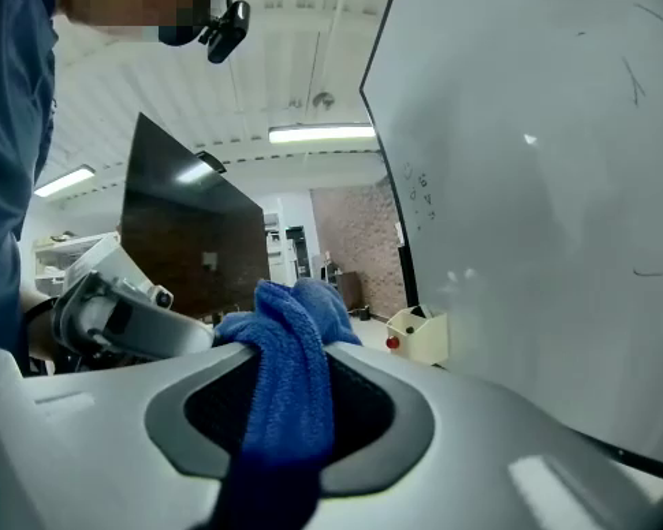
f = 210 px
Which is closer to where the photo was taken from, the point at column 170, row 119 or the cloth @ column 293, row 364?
the cloth @ column 293, row 364
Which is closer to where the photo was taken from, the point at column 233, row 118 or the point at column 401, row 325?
the point at column 401, row 325
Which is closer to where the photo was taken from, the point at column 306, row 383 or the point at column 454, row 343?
the point at column 306, row 383
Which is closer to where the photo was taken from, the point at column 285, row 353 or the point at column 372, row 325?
the point at column 285, row 353
